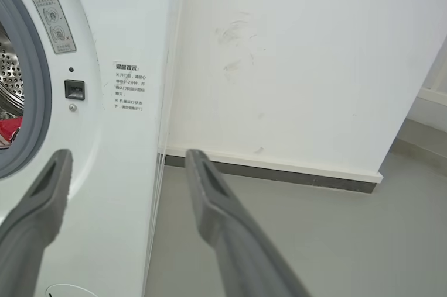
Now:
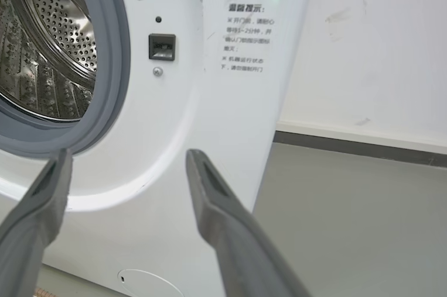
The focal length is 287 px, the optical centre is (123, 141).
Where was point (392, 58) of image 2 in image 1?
[275, 100]
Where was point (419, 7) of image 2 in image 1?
[291, 61]
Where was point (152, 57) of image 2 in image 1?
[67, 96]
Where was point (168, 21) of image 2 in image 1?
[78, 71]
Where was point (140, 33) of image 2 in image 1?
[58, 78]
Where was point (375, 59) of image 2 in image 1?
[264, 100]
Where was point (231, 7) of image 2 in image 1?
[118, 66]
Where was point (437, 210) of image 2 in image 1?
[318, 221]
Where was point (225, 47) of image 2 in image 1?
[116, 92]
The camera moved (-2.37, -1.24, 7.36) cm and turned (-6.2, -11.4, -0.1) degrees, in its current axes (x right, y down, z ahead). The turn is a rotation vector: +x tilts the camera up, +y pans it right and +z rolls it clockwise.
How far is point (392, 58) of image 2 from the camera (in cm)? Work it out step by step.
Same point in image 1: (275, 100)
Lens distortion: too large to triangulate
Depth by eye ≈ 64.1 cm
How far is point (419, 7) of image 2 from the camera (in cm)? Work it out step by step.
Same point in image 1: (291, 61)
Lens distortion: too large to triangulate
Depth by eye ≈ 56.9 cm
